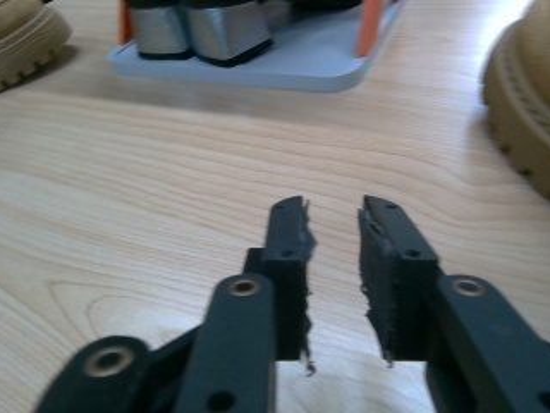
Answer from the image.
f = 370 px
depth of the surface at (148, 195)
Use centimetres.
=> 22.1 cm.
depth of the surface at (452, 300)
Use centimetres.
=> 6.4 cm.
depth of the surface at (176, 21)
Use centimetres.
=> 30.0 cm.
